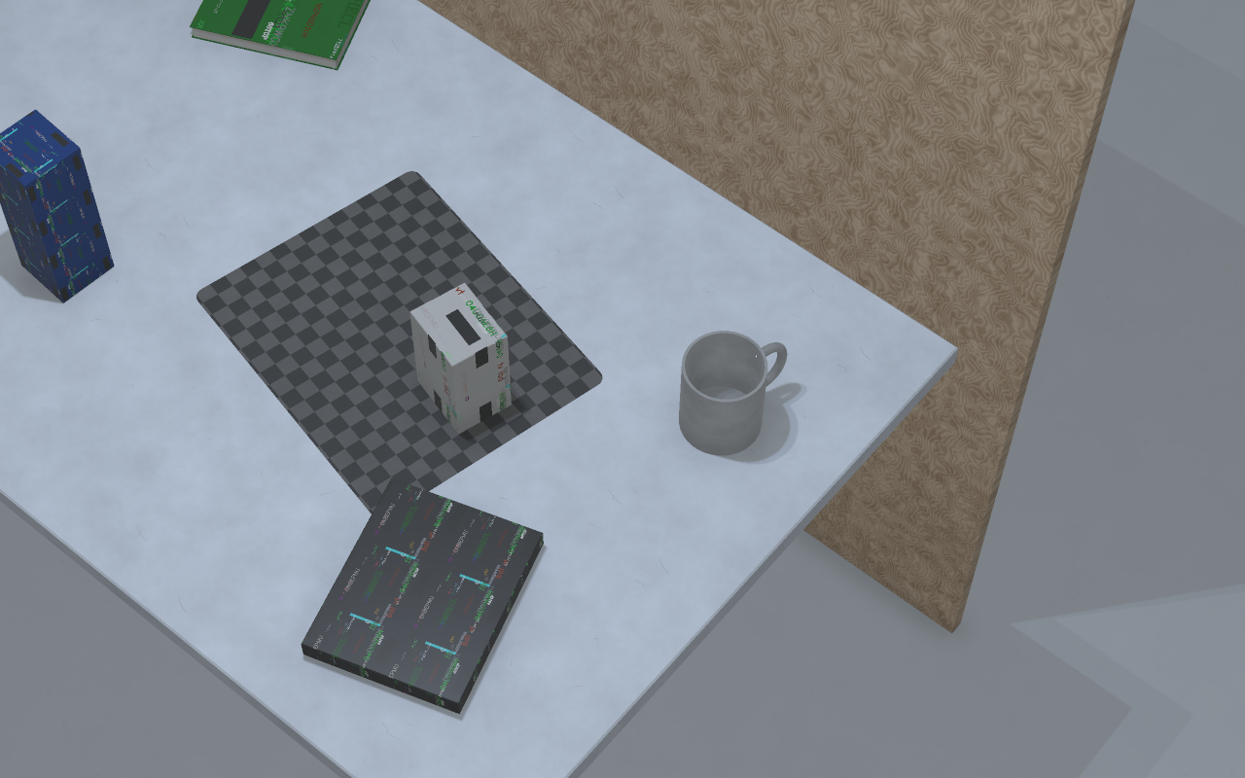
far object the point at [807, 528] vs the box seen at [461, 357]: point at [807, 528]
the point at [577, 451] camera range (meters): 2.3
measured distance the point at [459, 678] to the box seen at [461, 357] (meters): 0.3
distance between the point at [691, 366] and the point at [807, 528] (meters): 1.0
